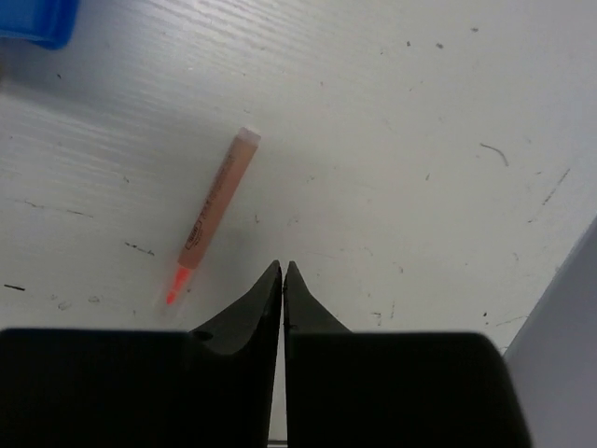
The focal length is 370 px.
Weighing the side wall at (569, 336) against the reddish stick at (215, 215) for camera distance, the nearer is the reddish stick.
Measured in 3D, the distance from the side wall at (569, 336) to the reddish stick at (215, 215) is 341 millimetres.
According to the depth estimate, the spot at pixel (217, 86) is 175 millimetres from the camera.
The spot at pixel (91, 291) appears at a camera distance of 200 millimetres.
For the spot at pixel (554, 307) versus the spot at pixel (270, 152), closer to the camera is the spot at pixel (270, 152).
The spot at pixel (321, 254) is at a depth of 229 millimetres.
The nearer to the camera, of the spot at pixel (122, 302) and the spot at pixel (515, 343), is the spot at pixel (122, 302).
